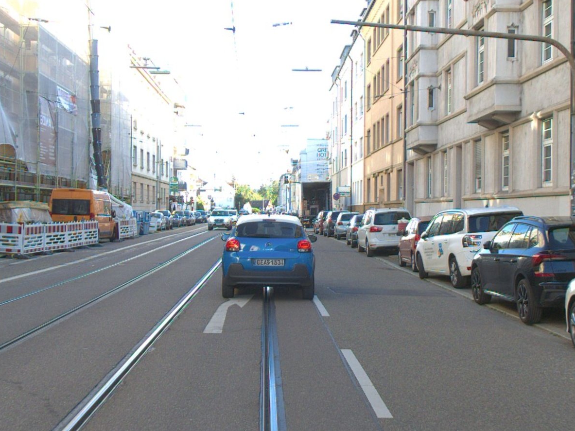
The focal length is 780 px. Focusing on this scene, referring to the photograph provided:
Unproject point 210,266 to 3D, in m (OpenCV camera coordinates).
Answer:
(-2.26, 1.42, 23.13)

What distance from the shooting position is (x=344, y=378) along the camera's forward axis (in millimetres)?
7443

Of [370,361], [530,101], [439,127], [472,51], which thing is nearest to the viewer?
[370,361]

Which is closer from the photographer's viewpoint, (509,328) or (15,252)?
(509,328)

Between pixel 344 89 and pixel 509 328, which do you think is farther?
pixel 344 89

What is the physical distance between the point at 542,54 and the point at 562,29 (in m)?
1.76

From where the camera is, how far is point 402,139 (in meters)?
44.8

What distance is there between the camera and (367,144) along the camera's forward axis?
2381 inches

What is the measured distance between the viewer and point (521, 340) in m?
10.2

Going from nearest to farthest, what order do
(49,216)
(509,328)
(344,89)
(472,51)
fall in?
(509,328) → (472,51) → (49,216) → (344,89)

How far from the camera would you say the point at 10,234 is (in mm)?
26594

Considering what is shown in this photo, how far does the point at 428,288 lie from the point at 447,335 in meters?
6.79

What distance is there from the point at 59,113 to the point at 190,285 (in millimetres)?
24944

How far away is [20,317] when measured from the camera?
38.2ft

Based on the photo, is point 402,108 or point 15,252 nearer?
point 15,252

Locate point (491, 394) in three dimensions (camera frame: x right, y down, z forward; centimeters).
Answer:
(181, 151, 699)

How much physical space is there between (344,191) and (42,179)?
34.3 metres

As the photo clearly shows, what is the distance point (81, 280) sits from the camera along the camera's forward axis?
1807cm

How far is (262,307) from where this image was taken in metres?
13.1

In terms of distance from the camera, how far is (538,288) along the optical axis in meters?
11.3

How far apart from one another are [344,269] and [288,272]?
9.02 metres

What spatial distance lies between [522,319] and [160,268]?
12361mm

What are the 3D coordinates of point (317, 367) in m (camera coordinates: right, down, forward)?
(0.30, 1.47, 8.00)
